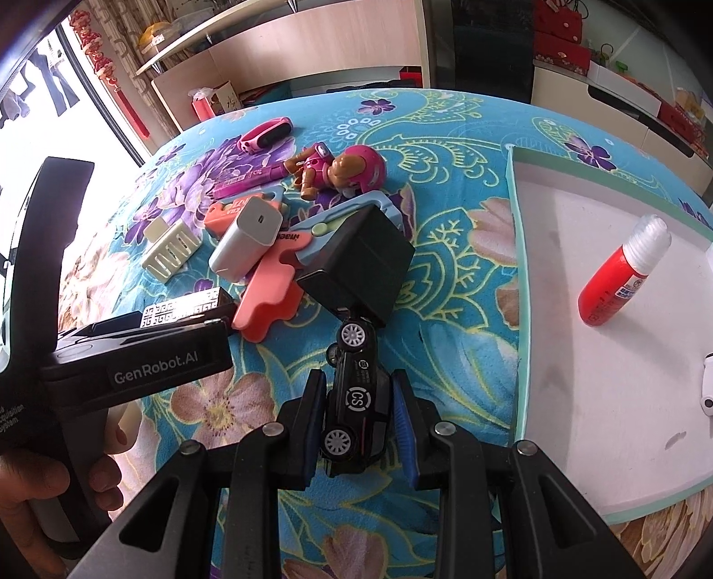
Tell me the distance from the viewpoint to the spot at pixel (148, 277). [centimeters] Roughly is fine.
Maybe 20 centimeters.
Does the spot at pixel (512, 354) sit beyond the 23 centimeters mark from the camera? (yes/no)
No
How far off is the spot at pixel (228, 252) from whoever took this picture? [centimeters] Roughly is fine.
Maybe 15 centimeters.
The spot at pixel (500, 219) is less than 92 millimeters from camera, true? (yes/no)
No
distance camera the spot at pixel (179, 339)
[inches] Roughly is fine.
I'd say 3 inches.
